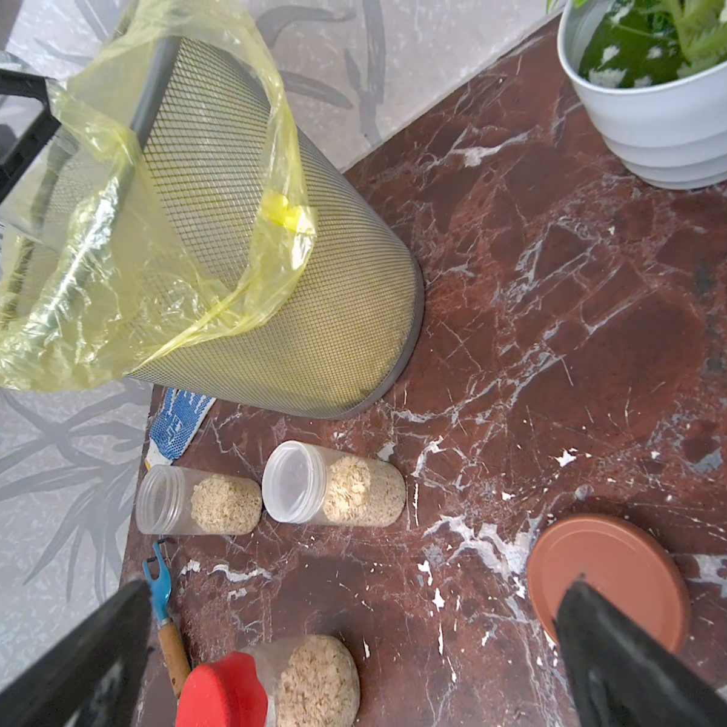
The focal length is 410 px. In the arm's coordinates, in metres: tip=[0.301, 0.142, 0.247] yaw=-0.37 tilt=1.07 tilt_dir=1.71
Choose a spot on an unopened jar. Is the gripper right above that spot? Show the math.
Unopened jar: pixel (286, 683)
Spot straight below the gripper: (604, 575)
Gap right in the image ≈ -0.206 m
Gap up in the image ≈ -0.071 m
Image right, in the arm's axes = (cos(yaw), sin(yaw)) = (cos(-0.37), sin(-0.37)) = (0.932, -0.362)
Image up, in the arm's axes = (-sin(yaw), cos(yaw)) = (0.362, 0.932)
Move = gap right × image right + gap up × image up = -0.206 × (0.932, -0.362) + (-0.071) × (0.362, 0.932) = (-0.218, 0.008) m
Target = tip + move = (0.301, 0.142) + (-0.218, 0.008) = (0.083, 0.150) m
Length of the move = √((-0.218)² + 0.008²) = 0.218 m
Lined up (within 0.02 m)? 0.218 ≥ 0.02, so no
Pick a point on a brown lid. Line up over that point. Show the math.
Brown lid: pixel (593, 546)
Spot straight below the gripper: (604, 575)
Gap right in the image ≈ 0.001 m
Gap up in the image ≈ 0.016 m
Image right, in the arm's axes = (cos(yaw), sin(yaw)) = (cos(-0.37), sin(-0.37)) = (0.932, -0.362)
Image up, in the arm's axes = (-sin(yaw), cos(yaw)) = (0.362, 0.932)
Move = gap right × image right + gap up × image up = 0.001 × (0.932, -0.362) + 0.016 × (0.362, 0.932) = (0.007, 0.015) m
Target = tip + move = (0.301, 0.142) + (0.007, 0.015) = (0.308, 0.157) m
Length of the move = √(0.007² + 0.015²) = 0.017 m
Lined up to begin with (within 0.02 m)? 0.017 < 0.02, so yes
